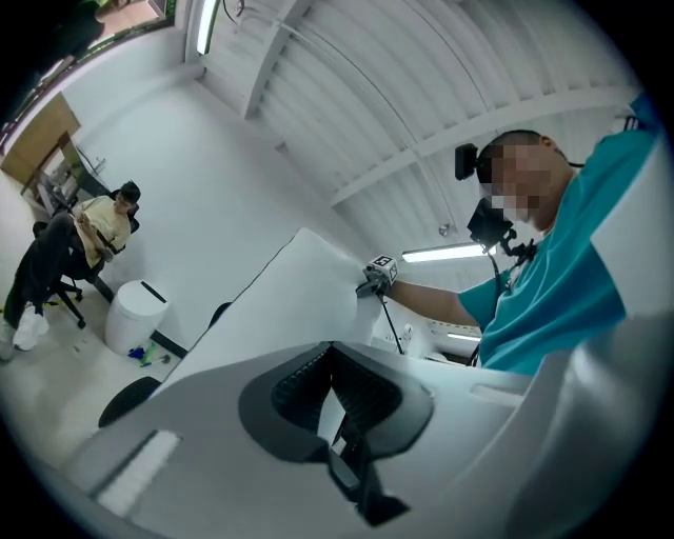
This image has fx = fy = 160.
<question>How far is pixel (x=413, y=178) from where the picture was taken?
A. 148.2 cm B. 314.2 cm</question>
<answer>A. 148.2 cm</answer>
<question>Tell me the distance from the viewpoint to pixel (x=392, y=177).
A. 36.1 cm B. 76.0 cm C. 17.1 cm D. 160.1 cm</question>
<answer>D. 160.1 cm</answer>
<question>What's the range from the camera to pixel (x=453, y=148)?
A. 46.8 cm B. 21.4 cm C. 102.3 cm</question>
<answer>C. 102.3 cm</answer>
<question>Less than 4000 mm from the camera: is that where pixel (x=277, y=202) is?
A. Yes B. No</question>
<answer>A. Yes</answer>
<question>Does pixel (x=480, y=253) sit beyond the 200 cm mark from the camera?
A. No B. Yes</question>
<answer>A. No</answer>
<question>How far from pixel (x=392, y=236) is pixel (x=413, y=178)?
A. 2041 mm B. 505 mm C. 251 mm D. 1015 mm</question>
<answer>D. 1015 mm</answer>
